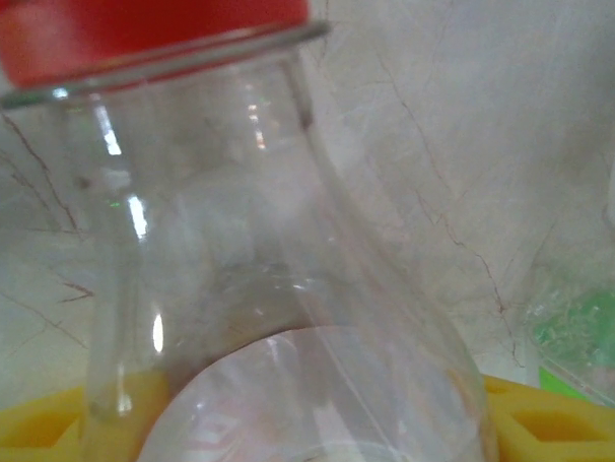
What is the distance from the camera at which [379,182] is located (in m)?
0.087

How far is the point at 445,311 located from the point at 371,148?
54mm

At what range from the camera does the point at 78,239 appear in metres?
0.067

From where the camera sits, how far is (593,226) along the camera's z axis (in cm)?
12.5

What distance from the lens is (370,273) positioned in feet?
0.319

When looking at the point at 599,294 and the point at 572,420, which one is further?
the point at 599,294

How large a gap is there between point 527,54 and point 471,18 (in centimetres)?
1.9

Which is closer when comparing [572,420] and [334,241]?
[572,420]

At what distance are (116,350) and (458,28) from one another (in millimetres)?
96

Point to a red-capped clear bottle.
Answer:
(281, 246)

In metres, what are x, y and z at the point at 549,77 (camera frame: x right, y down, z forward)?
(0.058, -0.036, 0.096)

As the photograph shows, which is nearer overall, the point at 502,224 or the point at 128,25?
the point at 128,25

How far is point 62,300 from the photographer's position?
0.227 ft

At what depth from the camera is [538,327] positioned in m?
0.133

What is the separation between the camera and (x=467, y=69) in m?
0.086

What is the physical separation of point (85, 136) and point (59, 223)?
0.016 meters

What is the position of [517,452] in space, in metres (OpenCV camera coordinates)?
(0.030, 0.032, 0.058)

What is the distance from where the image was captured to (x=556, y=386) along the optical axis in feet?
0.493
